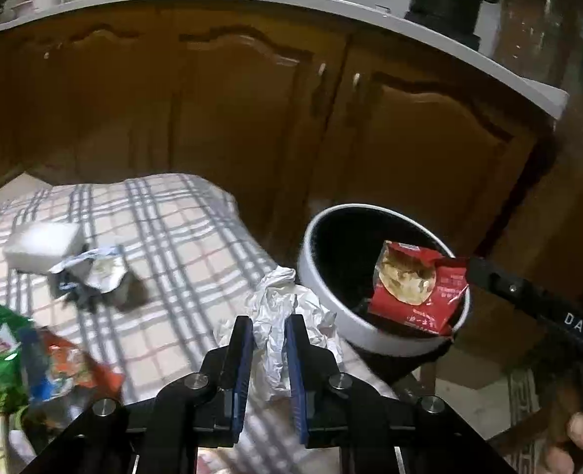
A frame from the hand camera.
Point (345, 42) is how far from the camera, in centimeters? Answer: 50.9 centimeters
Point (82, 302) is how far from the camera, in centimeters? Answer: 20.6 centimeters
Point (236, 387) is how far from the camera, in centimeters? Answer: 7.3 centimeters
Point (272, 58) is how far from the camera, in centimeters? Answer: 56.6 centimeters
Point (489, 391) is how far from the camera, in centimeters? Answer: 79.1 centimeters
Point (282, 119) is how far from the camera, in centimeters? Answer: 64.4 centimeters
